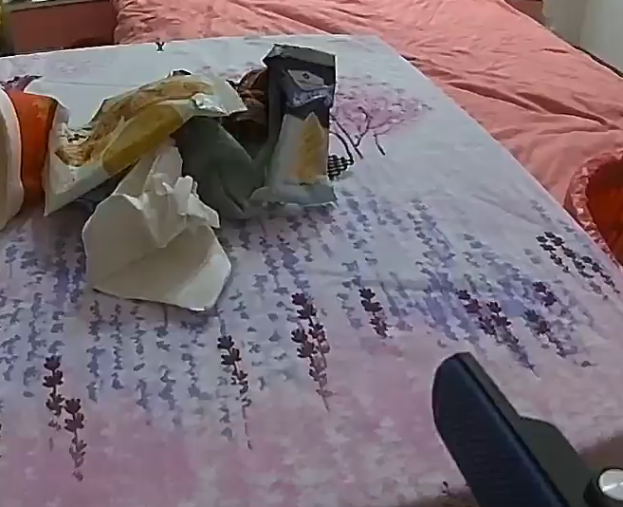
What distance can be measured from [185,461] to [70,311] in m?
0.110

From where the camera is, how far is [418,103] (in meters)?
0.530

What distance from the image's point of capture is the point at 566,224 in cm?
38.7

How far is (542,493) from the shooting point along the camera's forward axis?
77 millimetres

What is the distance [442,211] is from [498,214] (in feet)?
0.137

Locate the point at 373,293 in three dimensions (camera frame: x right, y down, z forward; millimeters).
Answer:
(34, 22, 322)

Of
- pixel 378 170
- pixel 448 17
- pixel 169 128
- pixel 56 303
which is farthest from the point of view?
pixel 448 17

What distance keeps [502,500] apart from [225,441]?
0.168m

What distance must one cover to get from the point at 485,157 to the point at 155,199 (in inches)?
10.98

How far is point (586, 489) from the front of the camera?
7.4 centimetres

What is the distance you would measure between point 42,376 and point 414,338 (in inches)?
7.27

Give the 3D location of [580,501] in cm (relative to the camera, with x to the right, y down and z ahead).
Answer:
(4.0, 3.5, 7.2)

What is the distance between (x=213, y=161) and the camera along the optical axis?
1.139 ft

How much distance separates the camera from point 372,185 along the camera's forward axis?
1.347 ft

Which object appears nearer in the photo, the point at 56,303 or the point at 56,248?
the point at 56,303

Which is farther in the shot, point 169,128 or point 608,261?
point 608,261

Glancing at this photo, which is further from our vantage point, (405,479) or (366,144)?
(366,144)

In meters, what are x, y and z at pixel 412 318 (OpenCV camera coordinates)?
(0.055, 0.035, 0.308)

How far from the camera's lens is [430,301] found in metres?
0.320

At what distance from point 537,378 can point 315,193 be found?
18.0 centimetres

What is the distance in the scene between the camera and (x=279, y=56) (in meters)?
0.366

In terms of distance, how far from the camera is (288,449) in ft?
0.781

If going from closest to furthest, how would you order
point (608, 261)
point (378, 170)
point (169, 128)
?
point (169, 128) → point (608, 261) → point (378, 170)
